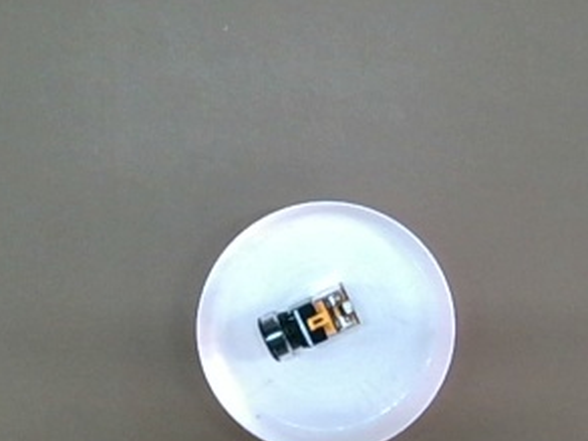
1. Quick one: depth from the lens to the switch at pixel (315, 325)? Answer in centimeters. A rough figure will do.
roughly 54 centimeters
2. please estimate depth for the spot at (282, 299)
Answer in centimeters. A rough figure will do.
roughly 57 centimeters
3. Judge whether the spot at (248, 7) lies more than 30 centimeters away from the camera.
yes
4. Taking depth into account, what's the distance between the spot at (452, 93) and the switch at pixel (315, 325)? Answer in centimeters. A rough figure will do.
roughly 19 centimeters
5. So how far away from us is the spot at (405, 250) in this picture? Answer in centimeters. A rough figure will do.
roughly 56 centimeters
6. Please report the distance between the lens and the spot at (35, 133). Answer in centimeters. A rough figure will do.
roughly 57 centimeters
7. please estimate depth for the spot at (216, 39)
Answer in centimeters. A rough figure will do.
roughly 56 centimeters
